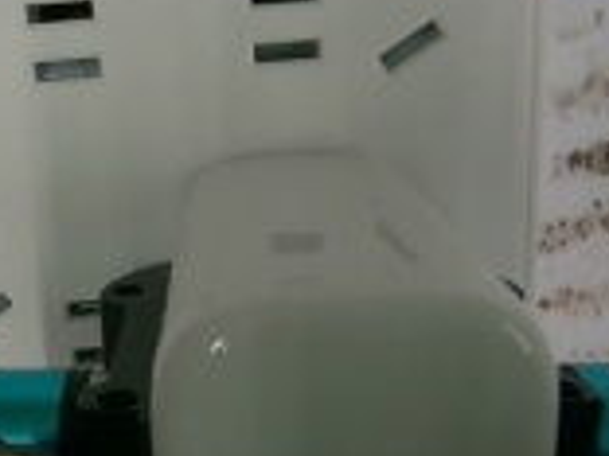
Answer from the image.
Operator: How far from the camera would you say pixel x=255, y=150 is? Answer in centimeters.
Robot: 10.2 cm
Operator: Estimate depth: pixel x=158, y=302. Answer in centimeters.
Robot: 9.2 cm
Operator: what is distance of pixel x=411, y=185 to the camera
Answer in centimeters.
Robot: 10.4 cm
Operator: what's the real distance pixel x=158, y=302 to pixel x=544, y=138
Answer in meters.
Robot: 0.072 m
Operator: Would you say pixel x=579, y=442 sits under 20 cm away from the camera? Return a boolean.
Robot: True
